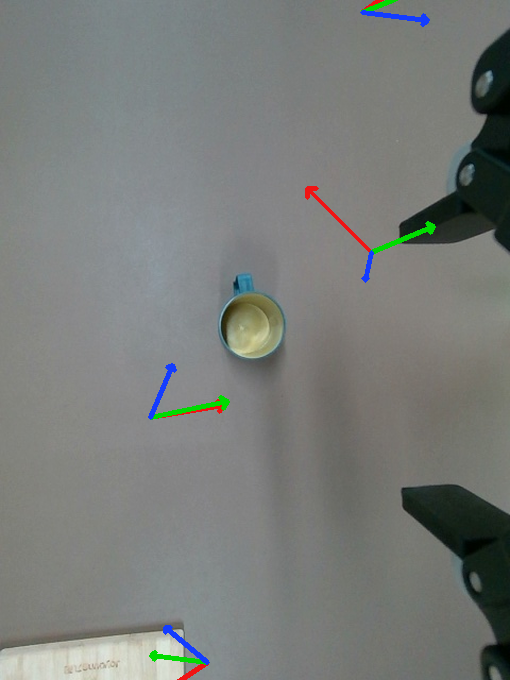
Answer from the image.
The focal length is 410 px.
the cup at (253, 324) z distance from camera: 0.590 m
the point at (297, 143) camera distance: 0.605 m
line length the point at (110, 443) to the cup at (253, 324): 0.258 m
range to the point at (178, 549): 0.577 m
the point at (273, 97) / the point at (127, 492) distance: 0.605 m
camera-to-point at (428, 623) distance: 0.625 m
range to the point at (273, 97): 0.600 m
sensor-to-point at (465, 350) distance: 0.637 m
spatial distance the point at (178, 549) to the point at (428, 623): 0.402 m
